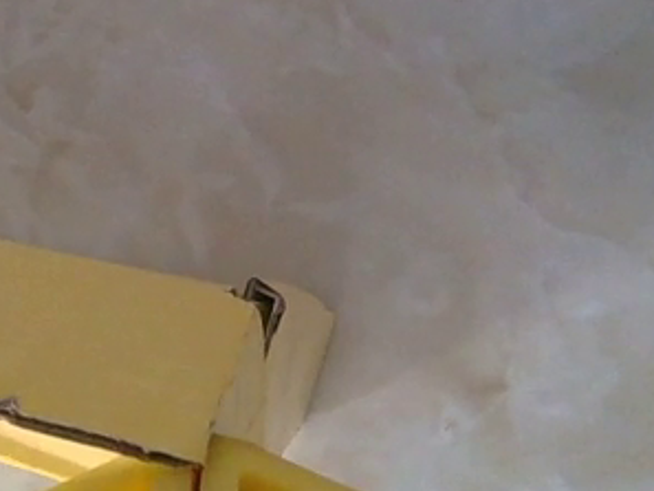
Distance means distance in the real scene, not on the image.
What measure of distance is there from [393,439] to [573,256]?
6.7 cm

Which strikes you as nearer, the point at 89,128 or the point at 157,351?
the point at 157,351

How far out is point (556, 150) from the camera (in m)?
0.242

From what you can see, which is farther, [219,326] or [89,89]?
[89,89]

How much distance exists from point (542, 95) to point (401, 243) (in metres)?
0.055

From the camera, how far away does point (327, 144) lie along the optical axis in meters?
0.244

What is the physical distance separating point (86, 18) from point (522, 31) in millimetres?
125

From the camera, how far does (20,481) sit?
0.786 ft

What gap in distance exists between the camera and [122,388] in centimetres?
9.2

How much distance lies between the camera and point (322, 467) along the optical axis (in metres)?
0.238

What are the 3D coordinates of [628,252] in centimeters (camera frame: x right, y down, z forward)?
(7.6, 0.1, 23.9)

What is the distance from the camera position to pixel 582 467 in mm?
235

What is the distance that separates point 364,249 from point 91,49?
9.9 cm

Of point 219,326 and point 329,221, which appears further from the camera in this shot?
point 329,221

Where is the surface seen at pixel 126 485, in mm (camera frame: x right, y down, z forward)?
(-19, 22, 81)

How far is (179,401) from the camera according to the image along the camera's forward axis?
3.62 inches

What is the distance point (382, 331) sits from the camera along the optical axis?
9.43 inches

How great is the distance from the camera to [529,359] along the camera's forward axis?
23.8cm

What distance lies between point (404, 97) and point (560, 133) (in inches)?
1.65

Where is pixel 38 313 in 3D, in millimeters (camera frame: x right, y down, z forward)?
(-33, 8, 98)

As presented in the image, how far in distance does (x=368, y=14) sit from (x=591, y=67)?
6.1 centimetres
